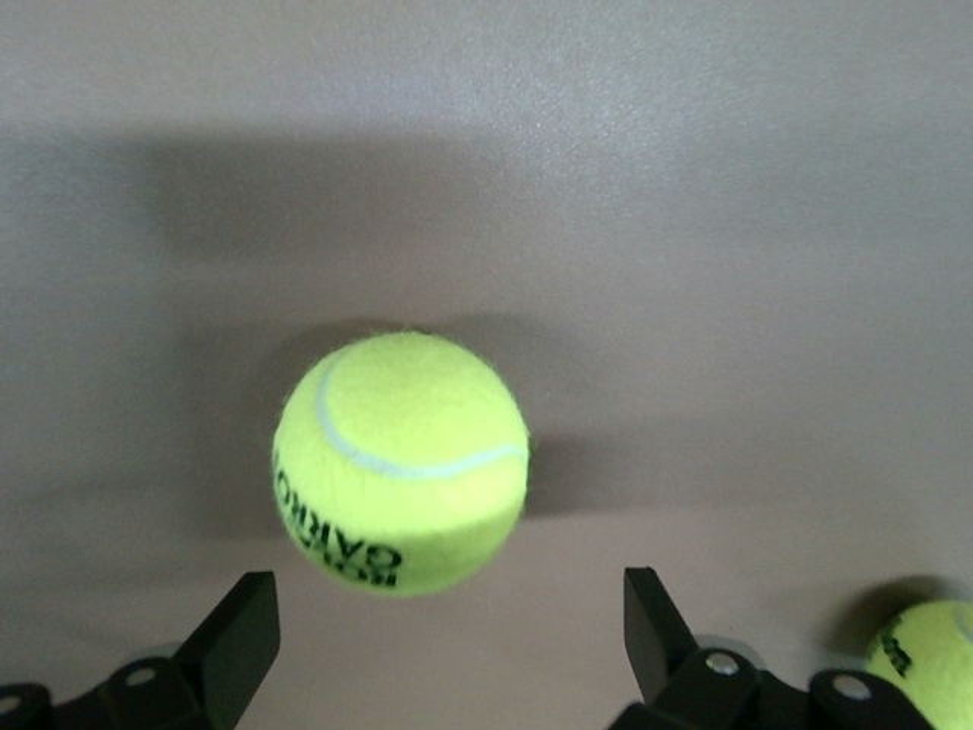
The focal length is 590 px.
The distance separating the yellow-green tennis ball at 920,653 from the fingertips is 0.175 m.
